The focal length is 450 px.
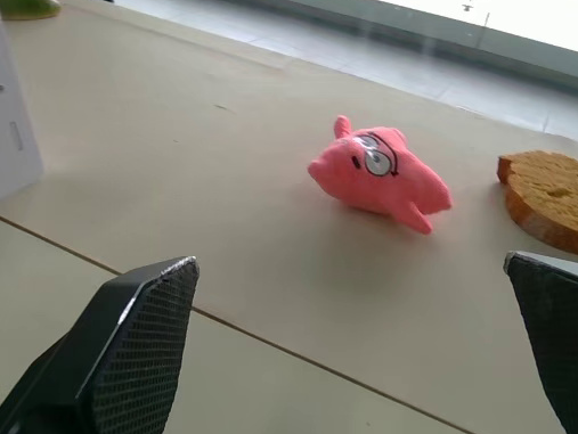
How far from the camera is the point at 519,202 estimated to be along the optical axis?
0.34 m

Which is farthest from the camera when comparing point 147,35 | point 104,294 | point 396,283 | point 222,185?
point 147,35

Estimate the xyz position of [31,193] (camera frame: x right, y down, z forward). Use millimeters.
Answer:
(-175, -16, 311)

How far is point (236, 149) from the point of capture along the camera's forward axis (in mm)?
387

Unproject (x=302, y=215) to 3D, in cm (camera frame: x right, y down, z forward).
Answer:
(1.0, -0.1, 32.6)

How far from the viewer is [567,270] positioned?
79mm

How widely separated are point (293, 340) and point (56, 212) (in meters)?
0.18

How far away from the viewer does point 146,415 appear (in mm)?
72

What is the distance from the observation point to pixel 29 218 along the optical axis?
292 millimetres

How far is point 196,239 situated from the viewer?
29.3cm

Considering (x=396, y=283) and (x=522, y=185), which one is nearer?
(x=396, y=283)

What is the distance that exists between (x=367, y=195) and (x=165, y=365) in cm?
24.1

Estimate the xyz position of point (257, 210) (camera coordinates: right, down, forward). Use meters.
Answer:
(-0.023, -0.005, 0.325)

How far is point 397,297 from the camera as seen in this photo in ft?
0.90

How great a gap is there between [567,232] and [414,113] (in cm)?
22.1

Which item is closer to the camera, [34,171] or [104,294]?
[104,294]

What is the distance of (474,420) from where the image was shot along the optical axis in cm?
21.4

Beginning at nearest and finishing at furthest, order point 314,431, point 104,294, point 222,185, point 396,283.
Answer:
point 104,294 → point 314,431 → point 396,283 → point 222,185

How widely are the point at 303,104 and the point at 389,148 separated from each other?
18.8 centimetres

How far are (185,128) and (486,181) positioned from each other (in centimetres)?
27.5

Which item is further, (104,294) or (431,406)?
(431,406)

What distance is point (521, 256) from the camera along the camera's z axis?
0.10 metres

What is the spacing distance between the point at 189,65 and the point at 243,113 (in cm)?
12.2
